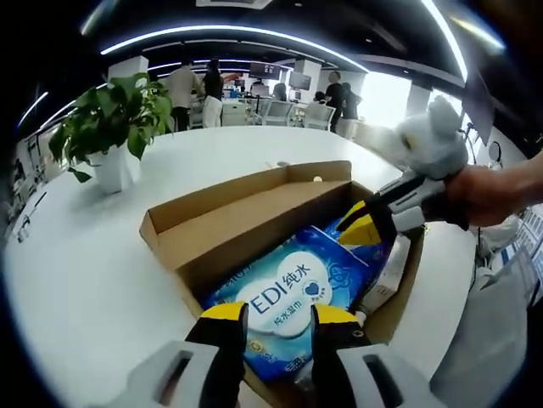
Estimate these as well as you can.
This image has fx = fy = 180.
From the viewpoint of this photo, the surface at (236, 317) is 82 mm away.
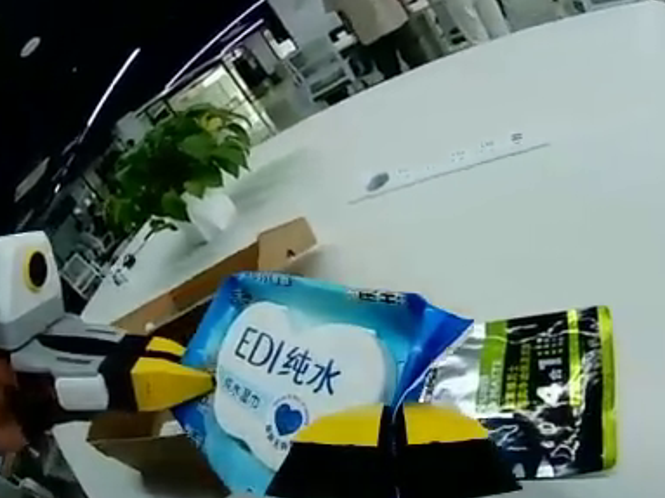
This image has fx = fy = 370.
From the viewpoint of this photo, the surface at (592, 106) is 358 mm away.
